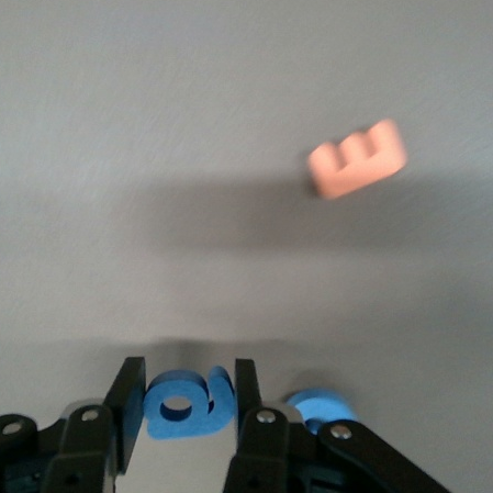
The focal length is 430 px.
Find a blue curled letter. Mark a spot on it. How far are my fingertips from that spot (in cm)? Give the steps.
Where the fingertips would meet: at (188, 395), depth ≈ 16.4 cm
Blue curled letter: at (205, 416), depth ≈ 15.5 cm
Ahead = object depth - fingertip depth = 15.5 - 16.4 = -0.9 cm
Right of the fingertips ≈ 0.7 cm
Down from the fingertips ≈ 0.4 cm
Total distance = √(ahead² + right² + down²) = √((-0.9)² + 0.7² + 0.4²) = 1.2 cm
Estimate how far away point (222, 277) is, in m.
0.179
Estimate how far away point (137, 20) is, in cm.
16.9
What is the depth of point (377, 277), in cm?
17.5
